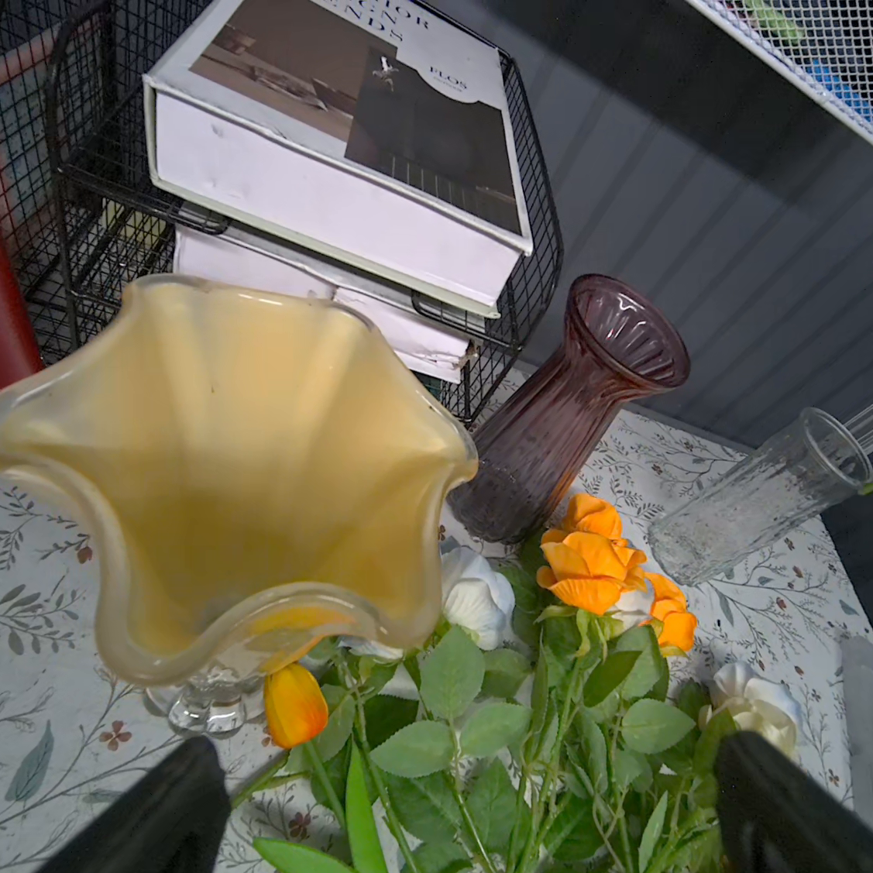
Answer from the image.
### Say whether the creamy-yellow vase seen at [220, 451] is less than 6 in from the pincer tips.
No

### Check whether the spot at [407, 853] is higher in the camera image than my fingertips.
No

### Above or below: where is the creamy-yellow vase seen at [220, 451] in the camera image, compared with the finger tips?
Above

